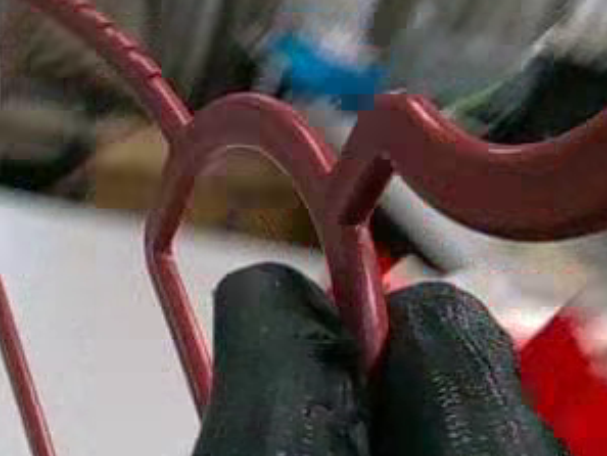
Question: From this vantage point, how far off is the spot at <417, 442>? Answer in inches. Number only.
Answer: 2.6

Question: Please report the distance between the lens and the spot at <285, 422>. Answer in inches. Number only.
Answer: 2.6

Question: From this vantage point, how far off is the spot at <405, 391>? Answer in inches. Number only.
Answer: 2.9

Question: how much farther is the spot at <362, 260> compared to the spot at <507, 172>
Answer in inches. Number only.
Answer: 0.8

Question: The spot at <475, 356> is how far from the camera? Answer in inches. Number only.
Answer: 3.0

